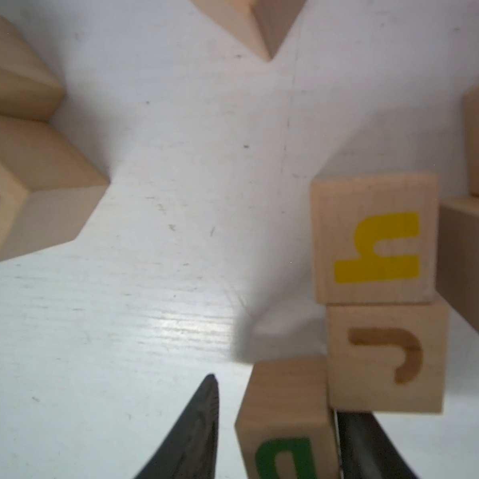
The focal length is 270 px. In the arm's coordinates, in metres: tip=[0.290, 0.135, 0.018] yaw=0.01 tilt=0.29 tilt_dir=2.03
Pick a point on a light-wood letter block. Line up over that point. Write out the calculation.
Light-wood letter block: pixel (284, 423)
Spot straight below the gripper: (279, 391)
Error right in the image ≈ 0.004 m
Error up in the image ≈ 0.008 m, after correcting for the viewing angle (in raw pixels, the point is below the landing spot)
Image right, in the arm's axes = (cos(yaw), sin(yaw)) = (cos(0.01), sin(0.01)) = (1.000, 0.010)
Image up, in the arm's axes = (-sin(yaw), cos(yaw)) = (-0.010, 1.000)
Move = error right * image right + error up * image up = 0.004 * (1.000, 0.010) + 0.008 * (-0.010, 1.000) = (0.004, 0.008) m
New position = tip + move = (0.290, 0.135) + (0.004, 0.008) = (0.294, 0.143) m
Distance to move = sqrt(0.004^2 + 0.008^2) = 0.009 m
Lined up before the move (within 0.02 m)? 0.009 < 0.02, so yes
